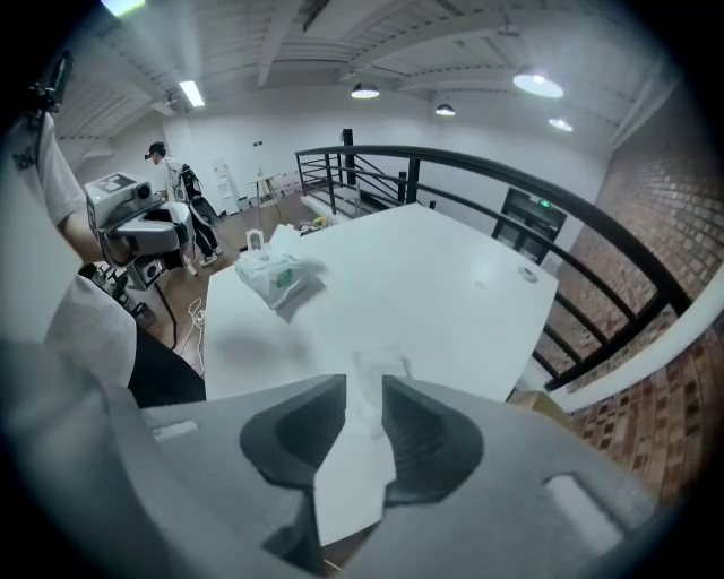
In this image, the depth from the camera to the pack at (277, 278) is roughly 30cm.
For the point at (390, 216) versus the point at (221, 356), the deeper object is the point at (390, 216).
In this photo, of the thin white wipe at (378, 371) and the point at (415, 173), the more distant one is the point at (415, 173).
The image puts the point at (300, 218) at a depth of 262cm.
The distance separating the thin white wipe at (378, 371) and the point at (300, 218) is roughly 293cm.
